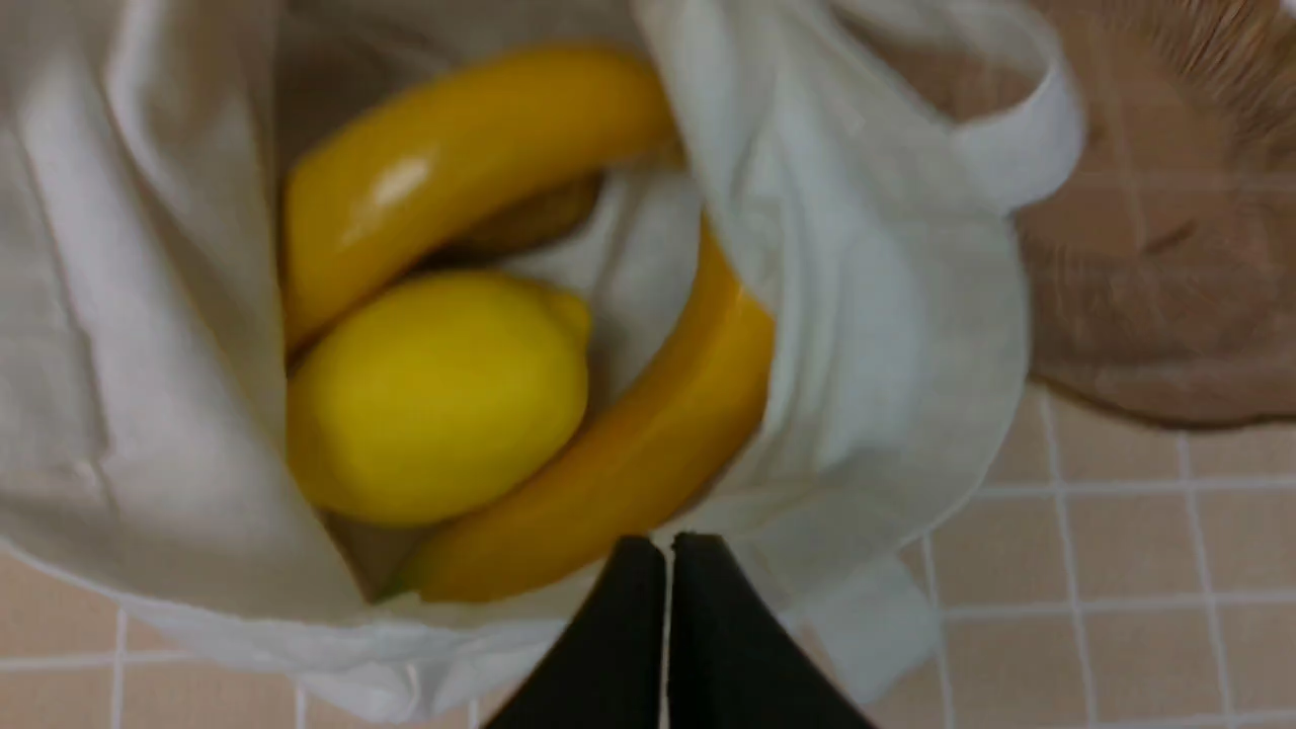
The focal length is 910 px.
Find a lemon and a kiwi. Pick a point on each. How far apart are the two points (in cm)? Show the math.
Lemon: pixel (435, 395), depth ≈ 21.7 cm
Kiwi: pixel (532, 217), depth ≈ 27.9 cm
Difference in the image plane ≈ 5.5 cm
Depth difference = 27.9 - 21.7 = 6.2 cm
Total distance = √(difference in the image plane² + depth difference²) = √(5.5² + 6.2²) = 8.3 cm
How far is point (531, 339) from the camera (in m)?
0.227
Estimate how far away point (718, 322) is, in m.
0.261
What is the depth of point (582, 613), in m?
0.094
